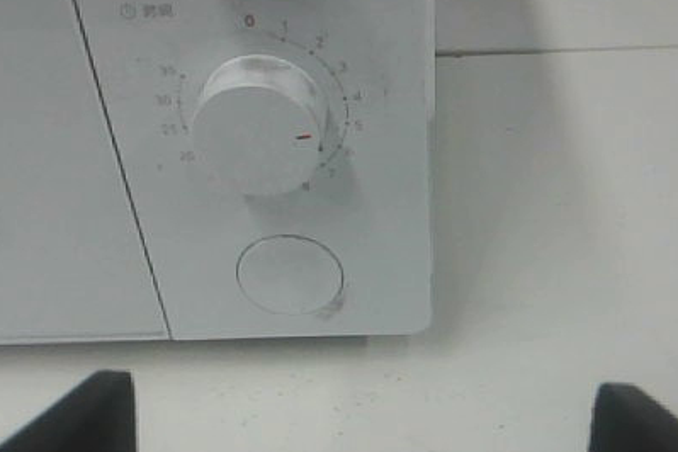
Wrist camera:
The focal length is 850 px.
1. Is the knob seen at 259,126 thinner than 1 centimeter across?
no
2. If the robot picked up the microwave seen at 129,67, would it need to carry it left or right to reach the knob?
right
